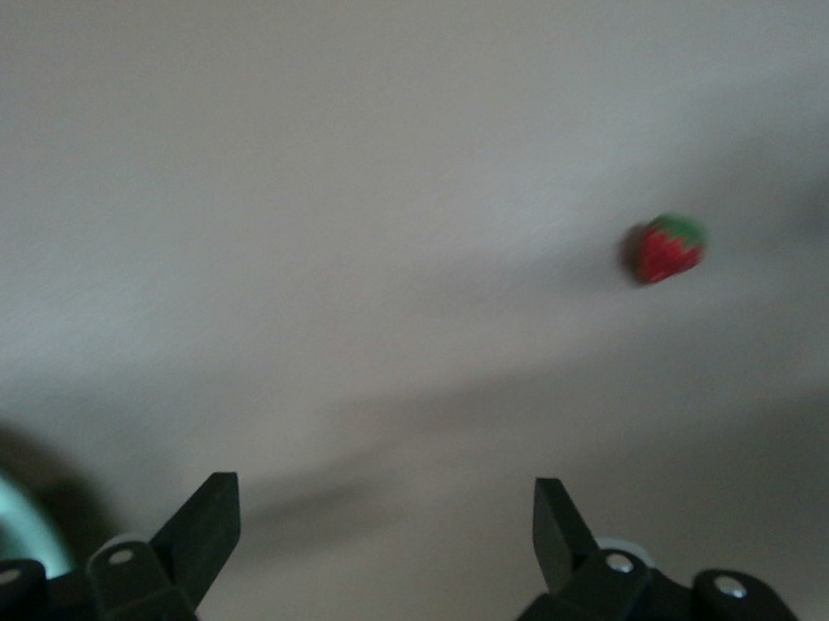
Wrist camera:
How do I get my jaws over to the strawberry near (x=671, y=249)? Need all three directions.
13.8 cm right; 8.8 cm up; 9.6 cm forward
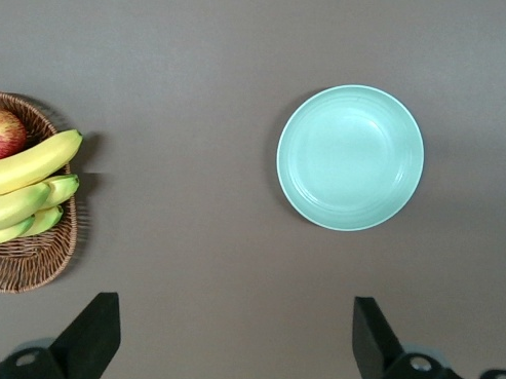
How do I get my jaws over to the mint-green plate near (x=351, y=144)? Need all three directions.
13.4 cm right; 6.2 cm up; 39.7 cm forward
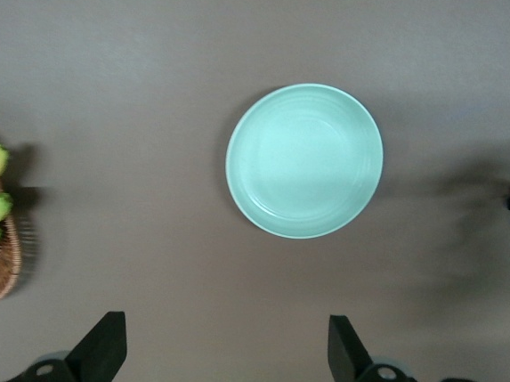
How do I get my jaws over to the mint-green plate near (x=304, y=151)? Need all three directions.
8.2 cm right; 10.5 cm up; 29.8 cm forward
